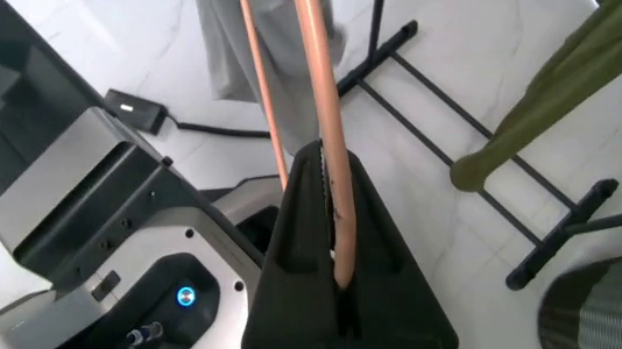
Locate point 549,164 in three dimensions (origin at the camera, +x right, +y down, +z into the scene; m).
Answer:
(0.682, -0.029, 1.099)

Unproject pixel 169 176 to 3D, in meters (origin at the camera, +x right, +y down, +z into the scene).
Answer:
(-0.130, 0.001, 0.340)

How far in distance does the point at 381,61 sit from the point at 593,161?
0.674 meters

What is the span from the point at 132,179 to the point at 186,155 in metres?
0.847

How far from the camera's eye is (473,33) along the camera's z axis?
1.220 m

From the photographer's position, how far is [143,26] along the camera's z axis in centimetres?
126.6

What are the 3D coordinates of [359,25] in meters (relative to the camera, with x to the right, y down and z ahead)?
(0.161, -0.501, 1.249)

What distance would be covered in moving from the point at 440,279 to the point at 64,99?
3.180ft

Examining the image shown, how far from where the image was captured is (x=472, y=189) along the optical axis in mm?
1054

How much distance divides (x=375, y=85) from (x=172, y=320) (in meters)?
1.017

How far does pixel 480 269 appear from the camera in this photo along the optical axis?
1034 millimetres

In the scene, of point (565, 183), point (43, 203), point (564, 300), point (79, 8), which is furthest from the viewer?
point (79, 8)

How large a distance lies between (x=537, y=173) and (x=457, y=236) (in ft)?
0.973

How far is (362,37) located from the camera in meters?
1.236

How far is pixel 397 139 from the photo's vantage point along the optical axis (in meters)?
1.142

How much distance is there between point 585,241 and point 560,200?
12.0 cm

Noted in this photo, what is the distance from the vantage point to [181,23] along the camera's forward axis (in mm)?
1266

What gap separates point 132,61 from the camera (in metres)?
1.227

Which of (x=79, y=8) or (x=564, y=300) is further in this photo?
(x=79, y=8)

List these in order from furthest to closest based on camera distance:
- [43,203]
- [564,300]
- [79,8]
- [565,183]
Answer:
1. [79,8]
2. [565,183]
3. [564,300]
4. [43,203]

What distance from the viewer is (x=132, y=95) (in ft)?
3.806

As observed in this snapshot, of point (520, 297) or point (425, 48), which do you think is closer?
point (520, 297)

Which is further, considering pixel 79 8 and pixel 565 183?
pixel 79 8
